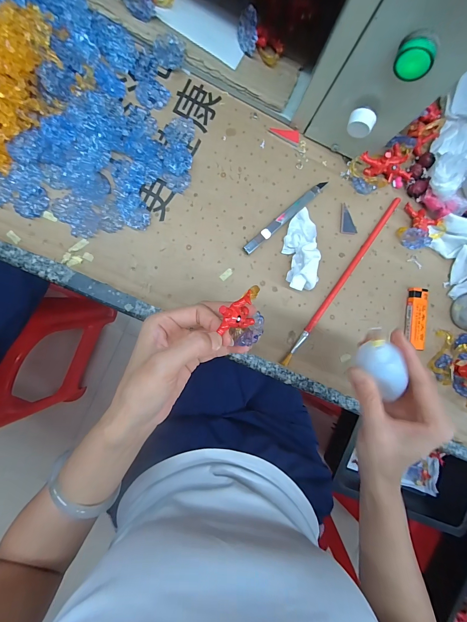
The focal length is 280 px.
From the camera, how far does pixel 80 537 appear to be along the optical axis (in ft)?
0.960

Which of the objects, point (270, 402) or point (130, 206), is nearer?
point (130, 206)

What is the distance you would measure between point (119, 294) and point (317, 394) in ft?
0.928

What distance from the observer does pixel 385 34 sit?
220 millimetres

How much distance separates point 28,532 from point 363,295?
44.0 cm

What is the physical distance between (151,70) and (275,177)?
192mm

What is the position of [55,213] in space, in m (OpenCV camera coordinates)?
(-0.203, -0.111, 0.317)

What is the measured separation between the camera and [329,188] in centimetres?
35.8

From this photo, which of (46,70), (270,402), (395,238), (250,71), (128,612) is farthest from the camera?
(270,402)

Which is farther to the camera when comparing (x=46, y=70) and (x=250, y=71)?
(x=250, y=71)

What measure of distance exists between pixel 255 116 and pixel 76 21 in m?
0.211

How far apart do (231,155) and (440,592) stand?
0.993m

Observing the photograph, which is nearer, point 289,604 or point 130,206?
point 289,604

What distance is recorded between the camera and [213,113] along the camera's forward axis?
13.48 inches

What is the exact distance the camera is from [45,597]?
0.804ft

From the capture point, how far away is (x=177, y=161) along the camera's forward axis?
32.3 centimetres

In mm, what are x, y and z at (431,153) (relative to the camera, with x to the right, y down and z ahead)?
(259, -206, 365)

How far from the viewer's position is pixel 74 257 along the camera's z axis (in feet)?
1.064

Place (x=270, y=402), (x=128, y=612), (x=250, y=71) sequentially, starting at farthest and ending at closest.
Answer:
(x=270, y=402) > (x=250, y=71) > (x=128, y=612)

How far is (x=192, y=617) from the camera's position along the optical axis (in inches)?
7.01

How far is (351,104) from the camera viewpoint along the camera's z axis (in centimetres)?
29.2

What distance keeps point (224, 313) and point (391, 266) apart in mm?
272

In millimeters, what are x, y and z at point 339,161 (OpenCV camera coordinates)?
(138, -195, 363)
